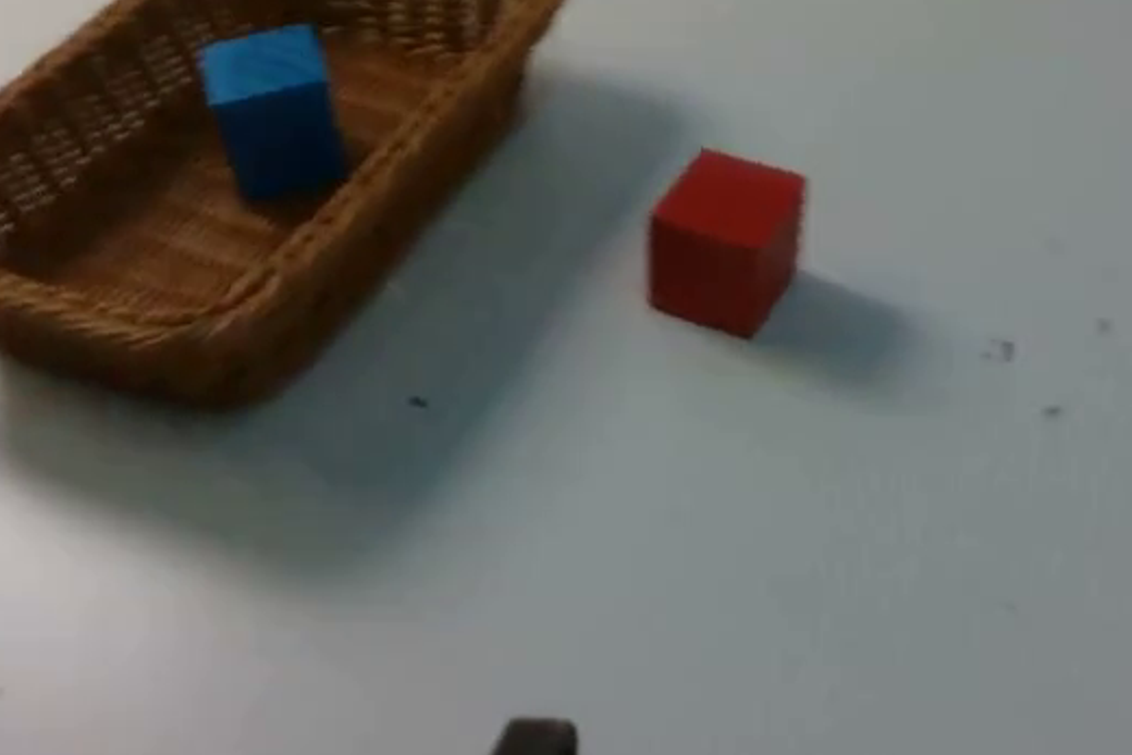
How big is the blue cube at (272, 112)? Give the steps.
Real span ≈ 7.3 cm
Opposite edges: (256, 34), (290, 198)
Span in pixels = √((290 − 256)² + (198 − 34)²) = 167 px
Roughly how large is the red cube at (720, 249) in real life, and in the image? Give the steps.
Real span ≈ 7.0 cm
Opposite edges: (700, 324), (746, 159)
Span in pixels = √((746 − 700)² + (324 − 159)²) = 171 px
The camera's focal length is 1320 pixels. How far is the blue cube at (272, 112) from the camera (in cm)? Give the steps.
Distance = focal length × real span / span in pixels = 1320 × 7.3 / 167 = 57.7 cm
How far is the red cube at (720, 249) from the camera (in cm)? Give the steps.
Distance = focal length × real span / span in pixels = 1320 × 7.0 / 171 = 54.0 cm
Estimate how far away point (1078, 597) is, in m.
0.46
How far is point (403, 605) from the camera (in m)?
0.47
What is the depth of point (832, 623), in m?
0.46
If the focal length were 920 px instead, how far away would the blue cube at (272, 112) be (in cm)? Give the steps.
Distance = focal length × real span / span in pixels = 920 × 7.3 / 167 = 40.2 cm
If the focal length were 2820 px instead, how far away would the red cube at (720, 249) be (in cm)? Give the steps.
Distance = focal length × real span / span in pixels = 2820 × 7.0 / 171 = 115.4 cm
